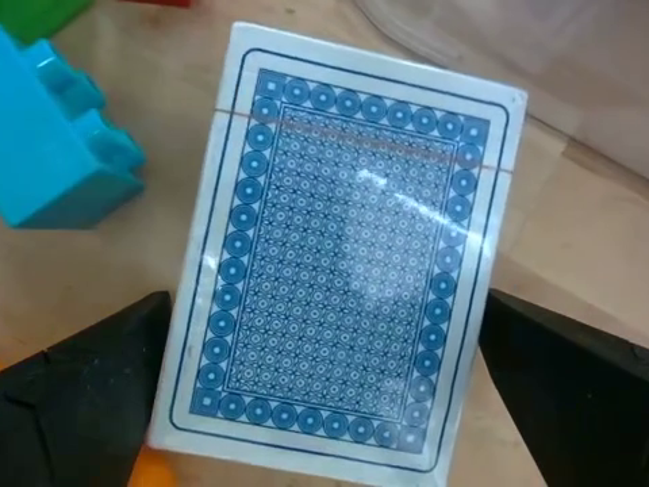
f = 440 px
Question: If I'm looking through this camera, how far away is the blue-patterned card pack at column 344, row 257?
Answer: 91 mm

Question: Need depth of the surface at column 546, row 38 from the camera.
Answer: 113 mm

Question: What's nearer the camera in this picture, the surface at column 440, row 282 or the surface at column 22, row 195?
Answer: the surface at column 22, row 195

